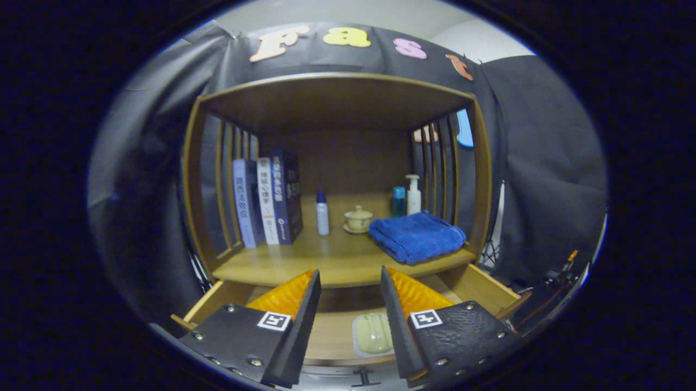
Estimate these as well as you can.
Looking at this photo, is the spot at (364, 200) farther from the camera than the spot at (280, 257)?

Yes

Looking at this photo, is the countertop near (326, 261) farther from the camera than the spot at (427, 177)?

No

Looking at this photo, is the spot at (465, 178) farther from the camera than the spot at (437, 146)?

Yes

Looking at this photo, is the spot at (269, 268) farther from the camera than the spot at (465, 133)?

No

how far is it the countertop near (326, 261) to the spot at (269, 268)

11.5 centimetres

What's the straight distance from the spot at (437, 146) over to the spot at (465, 133)?

39.1 centimetres

